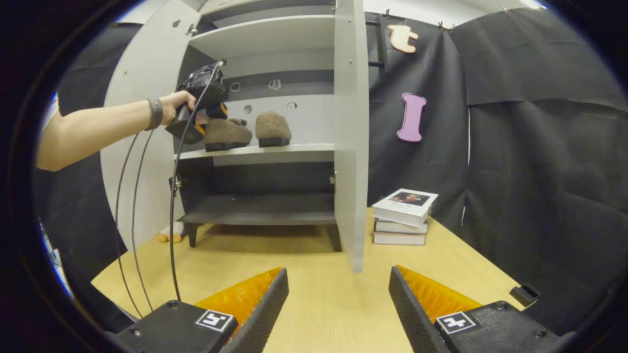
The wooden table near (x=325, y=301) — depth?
Around 33.2cm.

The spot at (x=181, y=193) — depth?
Around 53.0cm.

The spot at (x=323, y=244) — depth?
Around 56.5cm.

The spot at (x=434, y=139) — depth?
Around 96.2cm.

